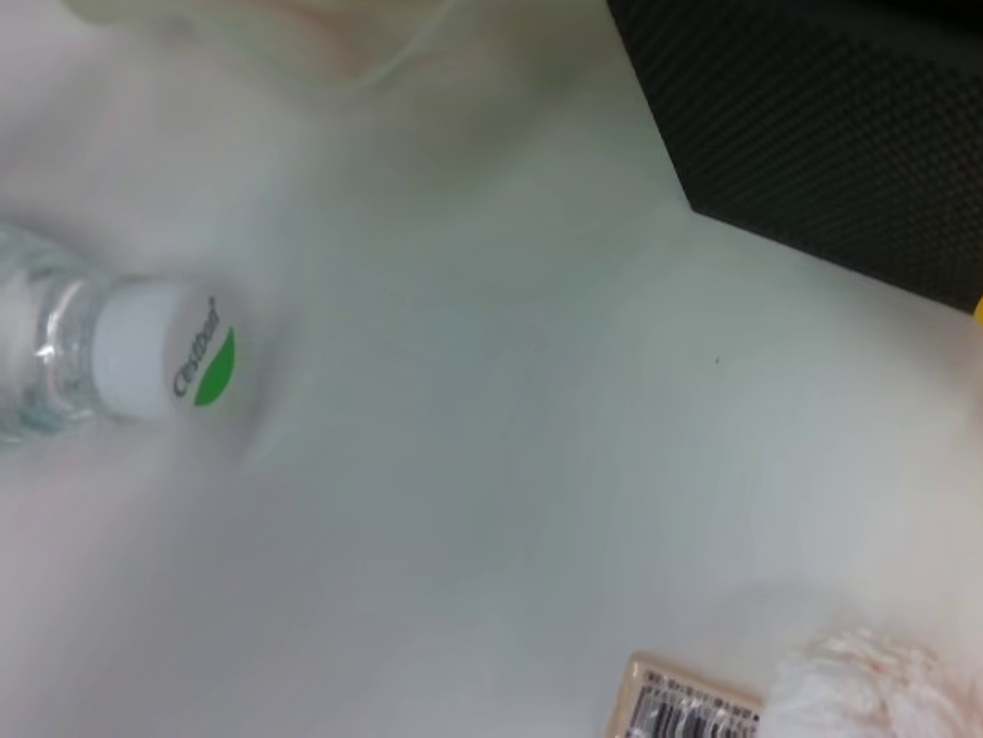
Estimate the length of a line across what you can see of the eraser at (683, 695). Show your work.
Physical span ≈ 2.8 cm
Endpoints: (617, 695), (755, 695)
Span in the image = 755 - 617 = 138 px
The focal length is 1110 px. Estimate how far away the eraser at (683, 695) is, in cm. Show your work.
Depth = focal length * physical span / span in the image = 1110 * 2.8 / 138 = 22.5 cm
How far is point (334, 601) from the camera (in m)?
0.255
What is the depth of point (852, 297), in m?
0.249
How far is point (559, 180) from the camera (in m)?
0.276
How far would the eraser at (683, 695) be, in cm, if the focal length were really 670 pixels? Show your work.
Depth = focal length * physical span / span in the image = 670 * 2.8 / 138 = 13.6 cm
